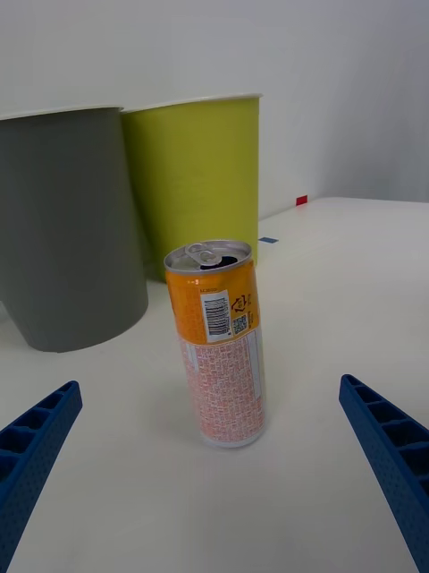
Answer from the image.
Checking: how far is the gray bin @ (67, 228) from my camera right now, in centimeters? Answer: ~32.8cm
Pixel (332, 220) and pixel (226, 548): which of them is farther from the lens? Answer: Pixel (332, 220)
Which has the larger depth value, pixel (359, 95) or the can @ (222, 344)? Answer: Pixel (359, 95)
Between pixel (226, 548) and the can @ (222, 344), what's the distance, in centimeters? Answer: ~10.4cm
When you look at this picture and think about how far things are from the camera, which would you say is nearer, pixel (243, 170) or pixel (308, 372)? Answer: Pixel (308, 372)
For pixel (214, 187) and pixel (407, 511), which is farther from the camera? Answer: Pixel (214, 187)
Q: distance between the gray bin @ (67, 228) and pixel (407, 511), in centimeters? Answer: ~32.3cm
